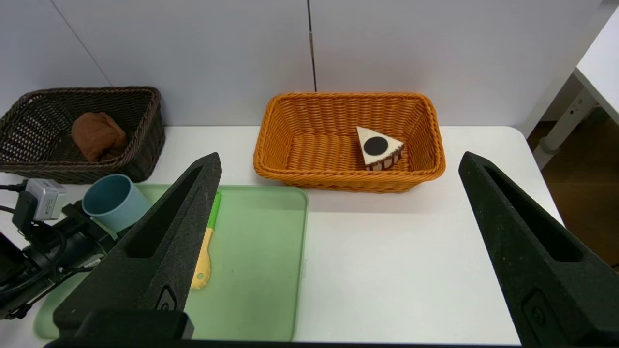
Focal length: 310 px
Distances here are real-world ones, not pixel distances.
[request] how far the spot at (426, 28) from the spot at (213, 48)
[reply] 0.347 m
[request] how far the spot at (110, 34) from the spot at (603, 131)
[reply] 2.096 m
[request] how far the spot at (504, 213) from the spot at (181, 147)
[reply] 0.664 m
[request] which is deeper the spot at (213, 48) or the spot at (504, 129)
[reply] The spot at (504, 129)
